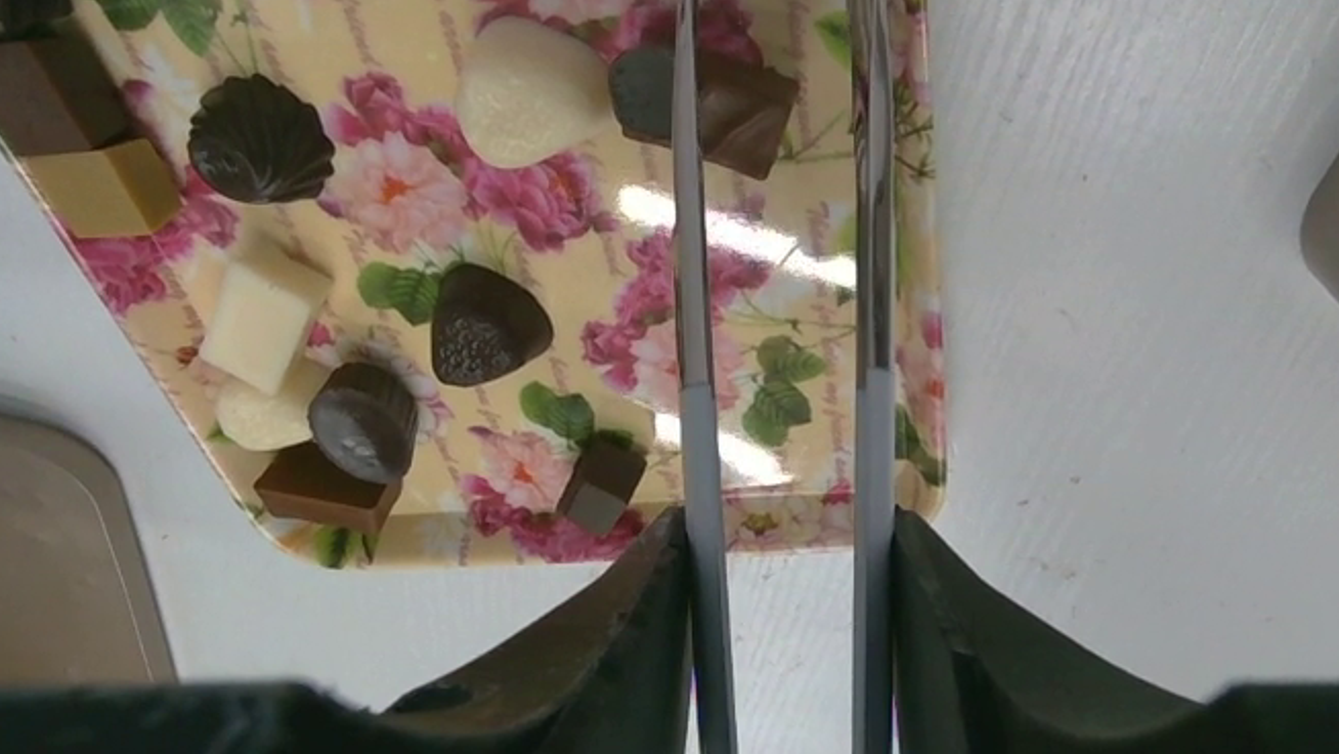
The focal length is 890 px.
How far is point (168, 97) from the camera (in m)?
0.205
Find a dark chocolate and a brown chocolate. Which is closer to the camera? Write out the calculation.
Dark chocolate: at (261, 150), depth ≈ 19.7 cm
Brown chocolate: at (310, 492), depth ≈ 25.4 cm
Depths: 19.7 < 25.4
Answer: dark chocolate
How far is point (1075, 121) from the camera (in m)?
0.198
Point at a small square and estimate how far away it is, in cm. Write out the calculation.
Location: (109, 191)
Edges: (96, 150), (111, 237)
Apparent size = √((111 − 96)² + (237 − 150)²) = 88 px
Actual size ≈ 2.1 cm
Distance = focal length × actual size / apparent size = 890 × 2.1 / 88 = 21.2 cm
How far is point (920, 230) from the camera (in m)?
0.201
